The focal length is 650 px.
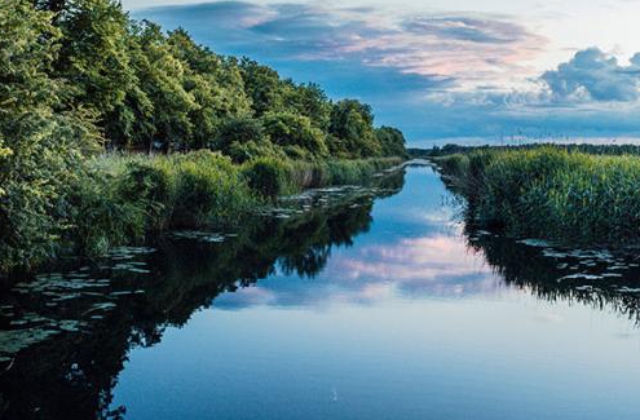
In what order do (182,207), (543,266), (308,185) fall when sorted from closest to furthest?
(543,266), (182,207), (308,185)

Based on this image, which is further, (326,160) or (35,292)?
(326,160)

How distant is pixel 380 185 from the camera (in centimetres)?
5236

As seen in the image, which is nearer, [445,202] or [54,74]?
[54,74]

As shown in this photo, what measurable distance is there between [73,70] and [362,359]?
25.7 m

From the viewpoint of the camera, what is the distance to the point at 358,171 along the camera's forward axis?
5419 cm

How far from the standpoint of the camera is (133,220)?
1614 cm

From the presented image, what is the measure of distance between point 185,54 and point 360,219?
1456 inches

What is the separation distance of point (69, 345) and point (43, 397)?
64.2 inches

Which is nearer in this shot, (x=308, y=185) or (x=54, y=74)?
(x=54, y=74)

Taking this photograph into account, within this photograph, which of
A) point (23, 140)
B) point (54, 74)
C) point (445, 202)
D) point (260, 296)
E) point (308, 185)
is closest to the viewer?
point (23, 140)

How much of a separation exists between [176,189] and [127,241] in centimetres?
306

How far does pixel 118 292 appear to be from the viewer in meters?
11.1

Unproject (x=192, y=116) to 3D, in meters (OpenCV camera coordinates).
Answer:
(-9.00, -6.60, 46.15)

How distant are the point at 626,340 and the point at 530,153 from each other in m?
14.0

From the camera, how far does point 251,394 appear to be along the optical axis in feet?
22.0

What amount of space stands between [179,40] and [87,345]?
5425 cm

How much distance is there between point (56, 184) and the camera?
1194 centimetres

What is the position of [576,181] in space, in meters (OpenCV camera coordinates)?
(6.84, -0.76, 16.94)

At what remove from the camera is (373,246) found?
61.6 feet

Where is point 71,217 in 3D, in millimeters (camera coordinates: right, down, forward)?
(-5127, 149, 13766)

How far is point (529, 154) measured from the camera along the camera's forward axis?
21.6 meters

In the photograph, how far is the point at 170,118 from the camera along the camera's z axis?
134 ft
